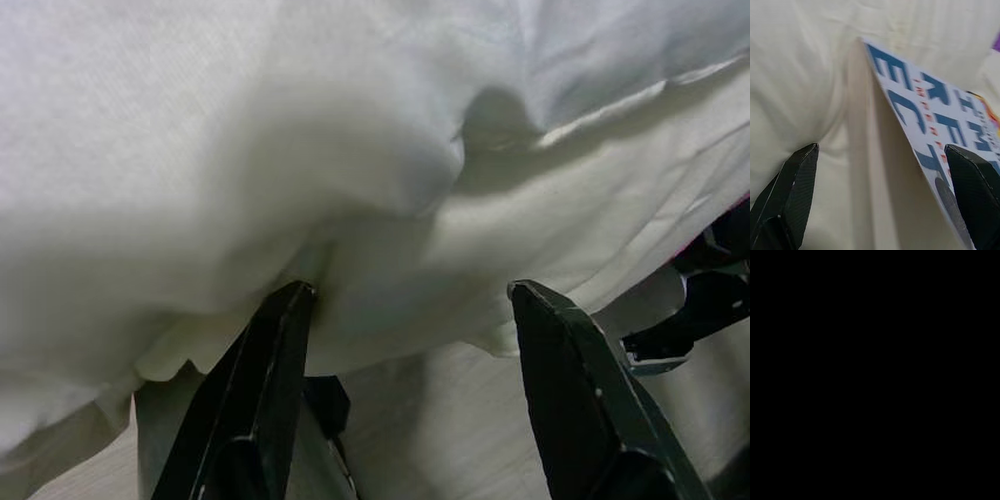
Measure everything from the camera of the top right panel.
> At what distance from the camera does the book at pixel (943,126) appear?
16.2 centimeters
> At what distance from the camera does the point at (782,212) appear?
6.5 centimeters
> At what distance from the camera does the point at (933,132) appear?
14.4 centimeters
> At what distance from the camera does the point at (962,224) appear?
9.5 centimeters
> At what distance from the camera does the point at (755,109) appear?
7.8 centimeters
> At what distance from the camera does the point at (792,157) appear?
8.5 centimeters
